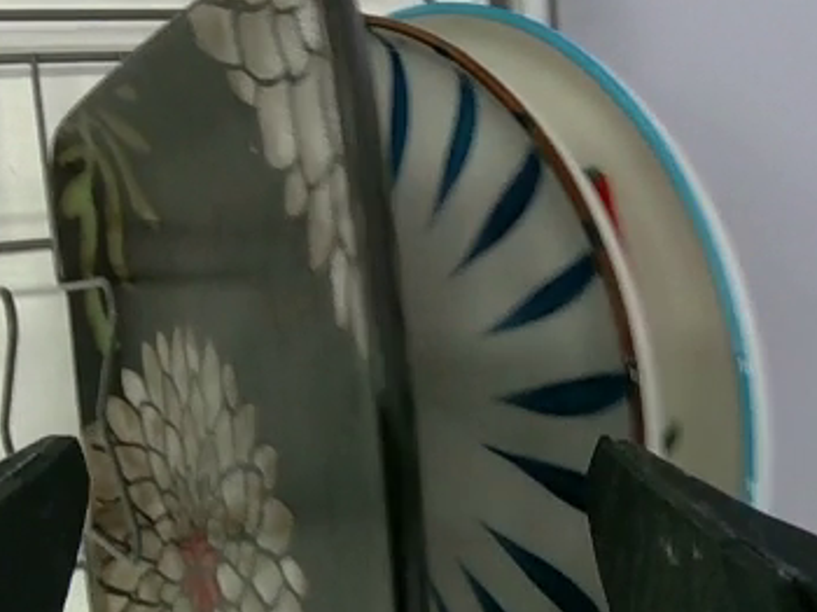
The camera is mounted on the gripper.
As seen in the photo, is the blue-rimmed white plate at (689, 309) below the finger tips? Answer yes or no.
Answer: No.
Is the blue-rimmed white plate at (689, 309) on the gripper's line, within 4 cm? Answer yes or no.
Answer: no
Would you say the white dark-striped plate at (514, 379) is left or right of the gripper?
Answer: For the white dark-striped plate at (514, 379), it's right.
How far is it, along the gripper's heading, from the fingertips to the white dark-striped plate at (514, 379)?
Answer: I'd say 4.5 cm.
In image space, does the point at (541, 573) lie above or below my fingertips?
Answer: In the 2D image, the point at (541, 573) is below the fingertips.
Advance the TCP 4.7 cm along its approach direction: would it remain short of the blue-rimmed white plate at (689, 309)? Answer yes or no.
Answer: no
